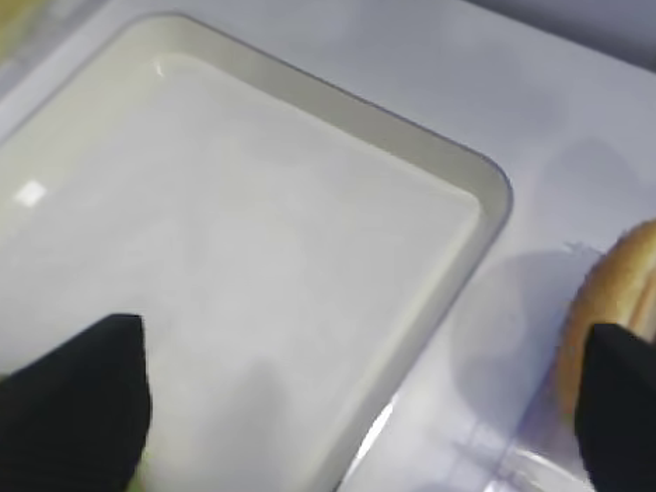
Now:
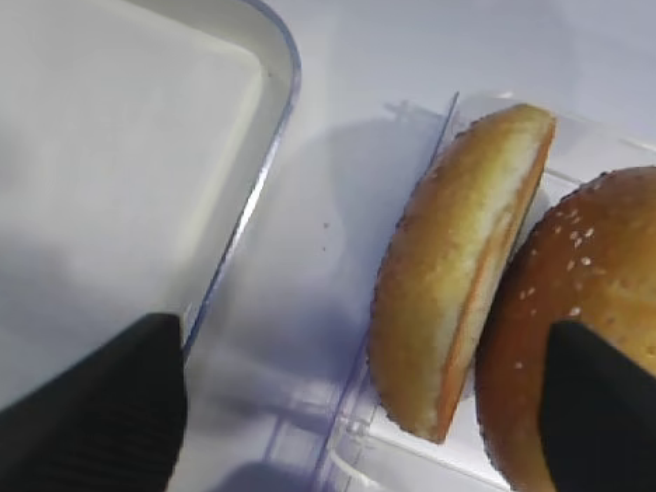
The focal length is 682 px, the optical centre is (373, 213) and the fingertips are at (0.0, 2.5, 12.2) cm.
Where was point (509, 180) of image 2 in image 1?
out of view
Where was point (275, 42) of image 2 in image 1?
[497, 188]
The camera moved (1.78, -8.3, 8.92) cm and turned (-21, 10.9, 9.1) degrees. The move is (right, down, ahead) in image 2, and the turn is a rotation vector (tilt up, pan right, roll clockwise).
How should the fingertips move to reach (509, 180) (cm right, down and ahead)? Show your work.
Same point in image 1: out of view, so can't triangulate
Estimated depth ≈ 15.3 cm
Right of the camera = (x - centre x) * depth / focal length = (509 - 373) * 15.3 / 682 = 3.1 cm
Down from the camera = (y - centre y) * depth / focal length = (180 - 213) * 15.3 / 682 = -0.7 cm
From the fingertips = (right, down, depth) - fingertips = (3.1, -0.7, 15.3) - (0.0, 2.5, 12.2) = (3.1, -3.2, 3.1) cm
Between the fingers? no
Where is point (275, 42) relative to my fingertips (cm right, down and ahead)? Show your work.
Same point in image 1: (497, 188)
Lens distortion: small
Corrected for the turn = (497, 188) rotated by (21, -10.9, -9.1) degrees = (343, -86)
Parallax in y = -86 - 42 = -128 px
Pixels from centre = -86 - 213 = -299 px
Depth = (focal length * move down - pixels from centre * move ahead) / parallax = (682 * (-8.3) - (-299) * 8.92) / (-128) = (-5660.6 - (-2667.08)) / (-128) = -2993.52 / (-128) = 23.4 cm
Right of the camera = (x - centre x) * depth / focal length = (275 - 373) * 23.4 / 682 = -3.4 cm
Down from the camera = (y - centre y) * depth / focal length = (42 - 213) * 23.4 / 682 = -5.9 cm
From the fingertips = (right, down, depth) - fingertips = (-3.4, -5.9, 23.4) - (0.0, 2.5, 12.2) = (-3.4, -8.4, 11.2) cm
Between the fingers? no
